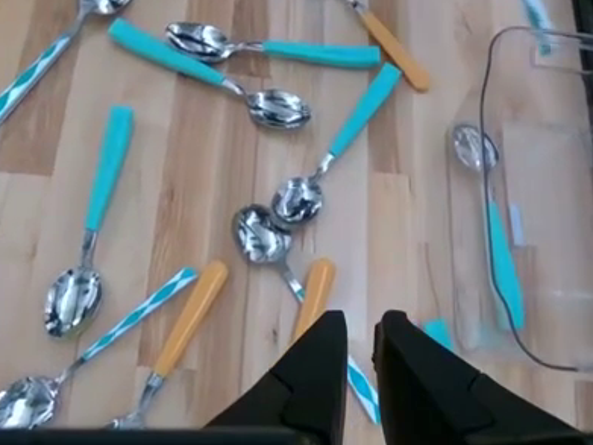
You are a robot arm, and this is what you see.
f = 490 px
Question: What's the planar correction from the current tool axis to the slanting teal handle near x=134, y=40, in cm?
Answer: left by 17.0 centimetres / up by 7.7 centimetres

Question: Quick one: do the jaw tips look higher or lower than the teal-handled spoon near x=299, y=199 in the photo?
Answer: lower

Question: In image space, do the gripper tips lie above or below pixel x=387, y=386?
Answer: above

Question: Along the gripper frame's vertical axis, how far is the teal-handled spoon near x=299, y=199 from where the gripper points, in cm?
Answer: down by 4.9 centimetres

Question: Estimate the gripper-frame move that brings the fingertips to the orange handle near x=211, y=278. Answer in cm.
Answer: left by 9.1 centimetres / down by 10.1 centimetres / forward by 25.7 centimetres

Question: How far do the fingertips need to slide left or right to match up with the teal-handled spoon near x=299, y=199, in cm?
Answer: left by 2.3 centimetres

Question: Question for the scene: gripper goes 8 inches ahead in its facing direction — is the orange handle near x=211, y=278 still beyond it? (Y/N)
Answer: Y

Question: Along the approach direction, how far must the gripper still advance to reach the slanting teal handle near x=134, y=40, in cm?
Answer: 37.4 centimetres

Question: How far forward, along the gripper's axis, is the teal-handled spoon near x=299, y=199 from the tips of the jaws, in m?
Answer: 0.301 metres

